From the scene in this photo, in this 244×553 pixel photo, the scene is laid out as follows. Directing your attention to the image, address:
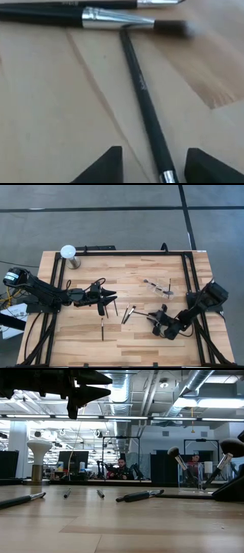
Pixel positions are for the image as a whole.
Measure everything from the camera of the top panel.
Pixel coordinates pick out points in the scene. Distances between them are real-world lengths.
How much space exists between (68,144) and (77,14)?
103mm

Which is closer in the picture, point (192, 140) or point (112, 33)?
point (192, 140)

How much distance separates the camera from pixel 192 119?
14.0 centimetres

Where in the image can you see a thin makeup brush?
[149, 131]

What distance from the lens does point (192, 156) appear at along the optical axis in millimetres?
97

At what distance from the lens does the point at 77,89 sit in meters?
0.161

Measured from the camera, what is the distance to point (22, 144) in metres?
0.136

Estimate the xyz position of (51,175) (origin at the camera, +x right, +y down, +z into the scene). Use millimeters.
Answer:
(-31, 38, 123)

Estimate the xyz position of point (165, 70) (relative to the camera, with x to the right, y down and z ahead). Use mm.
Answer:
(26, -12, 169)

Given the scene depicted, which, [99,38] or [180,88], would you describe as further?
[99,38]

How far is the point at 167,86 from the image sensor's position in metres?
0.159

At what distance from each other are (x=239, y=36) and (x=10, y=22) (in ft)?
0.541

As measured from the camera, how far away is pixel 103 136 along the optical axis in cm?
13.6

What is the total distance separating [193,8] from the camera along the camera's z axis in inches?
8.60

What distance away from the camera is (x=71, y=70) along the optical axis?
17.3 cm

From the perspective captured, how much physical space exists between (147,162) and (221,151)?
0.035 metres

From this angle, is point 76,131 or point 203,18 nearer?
point 76,131

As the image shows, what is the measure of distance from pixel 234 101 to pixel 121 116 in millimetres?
61
